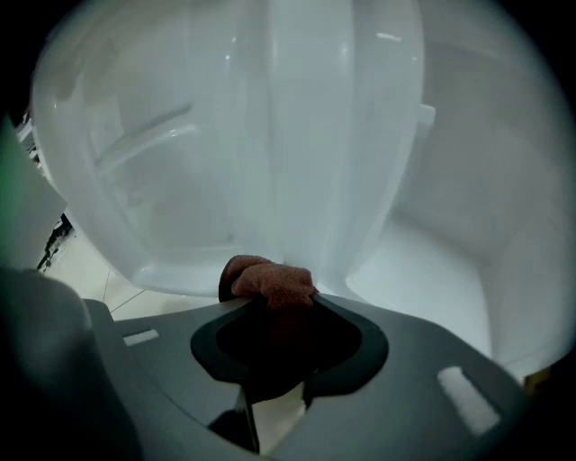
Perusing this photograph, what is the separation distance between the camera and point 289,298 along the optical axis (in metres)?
0.09

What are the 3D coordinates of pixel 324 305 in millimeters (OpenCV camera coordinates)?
(21, 49, 76)

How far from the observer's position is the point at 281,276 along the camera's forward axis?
9.6 centimetres

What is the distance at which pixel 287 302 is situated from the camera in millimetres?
85

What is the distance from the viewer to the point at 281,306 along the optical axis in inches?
3.29

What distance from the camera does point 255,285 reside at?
96mm

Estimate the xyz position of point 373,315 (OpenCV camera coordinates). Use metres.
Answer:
(0.044, 0.048, 0.058)

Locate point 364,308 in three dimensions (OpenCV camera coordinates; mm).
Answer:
(44, 49, 68)

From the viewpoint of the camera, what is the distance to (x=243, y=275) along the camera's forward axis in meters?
0.10

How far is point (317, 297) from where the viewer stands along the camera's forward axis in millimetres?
88

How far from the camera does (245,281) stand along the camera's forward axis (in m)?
0.10

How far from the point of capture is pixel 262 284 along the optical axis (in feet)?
0.31
